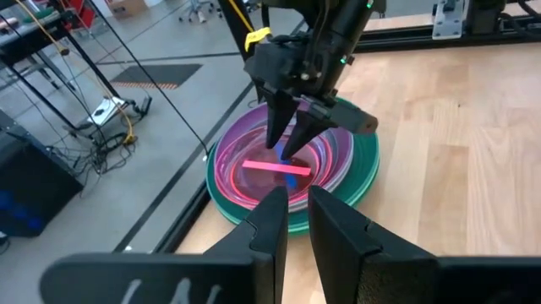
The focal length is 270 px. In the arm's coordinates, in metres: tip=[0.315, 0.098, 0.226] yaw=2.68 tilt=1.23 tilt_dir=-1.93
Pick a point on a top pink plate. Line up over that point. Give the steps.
Top pink plate: pixel (254, 177)
Spot straight below the gripper: below the picture
Error right in the picture ≈ -0.085 m
Error up in the picture ≈ 0.193 m
Picture right, in the arm's axes = (cos(yaw), sin(yaw)) = (cos(2.68), sin(2.68)) = (-0.895, 0.445)
Picture up, in the arm's axes = (-sin(yaw), cos(yaw)) = (-0.445, -0.895)
Move = error right · picture right + error up · picture up = -0.085 · (-0.895, 0.445) + 0.193 · (-0.445, -0.895) = (-0.010, -0.211) m
New position = tip + move = (0.315, 0.098) + (-0.010, -0.211) = (0.305, -0.113) m
Distance to move = √((-0.010)² + (-0.211)²) = 0.211 m
Already lined up (within 0.02 m)? 0.211 ≥ 0.02, so no
